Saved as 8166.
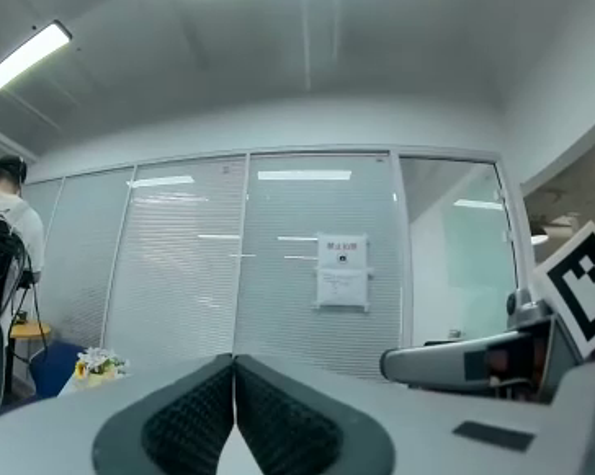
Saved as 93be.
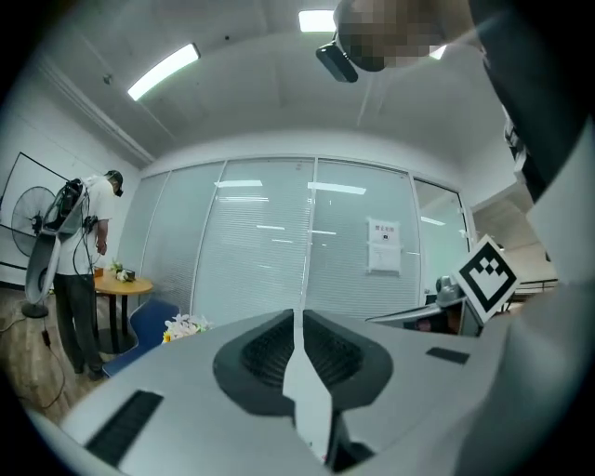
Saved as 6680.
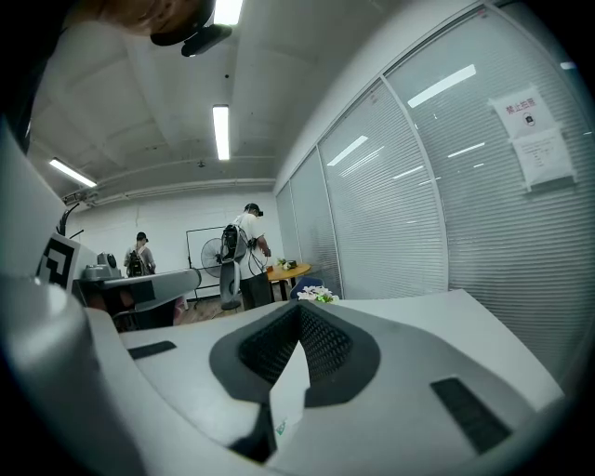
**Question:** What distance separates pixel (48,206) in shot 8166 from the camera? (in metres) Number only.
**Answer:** 2.14

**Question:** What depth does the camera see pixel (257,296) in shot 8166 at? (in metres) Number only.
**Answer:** 1.76

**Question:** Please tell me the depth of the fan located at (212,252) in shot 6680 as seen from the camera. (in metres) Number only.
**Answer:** 3.04

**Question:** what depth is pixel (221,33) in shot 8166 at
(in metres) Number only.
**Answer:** 2.10

